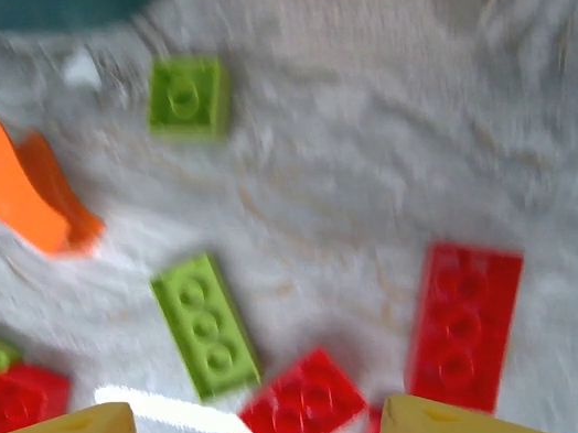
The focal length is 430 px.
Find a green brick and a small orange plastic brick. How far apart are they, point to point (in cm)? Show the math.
Green brick: at (191, 293), depth ~ 20.1 cm
Small orange plastic brick: at (17, 183), depth ~ 19.3 cm
Difference across the image ~ 9.3 cm
Depth difference = 20.1 - 19.3 = 0.8 cm
Distance = sqrt(difference across the image**2 + depth difference**2) = sqrt(9.3**2 + 0.8**2) = 9.3 cm
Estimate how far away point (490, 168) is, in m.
0.181
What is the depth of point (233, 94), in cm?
20.3
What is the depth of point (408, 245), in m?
0.189
